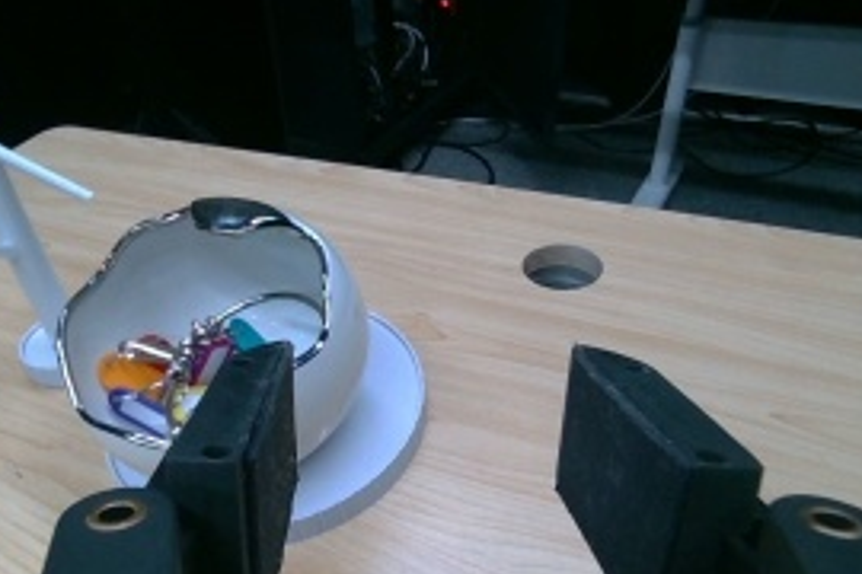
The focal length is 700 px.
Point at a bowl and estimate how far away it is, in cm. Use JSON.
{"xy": [221, 279], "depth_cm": 35.2}
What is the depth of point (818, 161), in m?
1.72
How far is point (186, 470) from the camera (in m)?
0.07
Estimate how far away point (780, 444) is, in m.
0.32
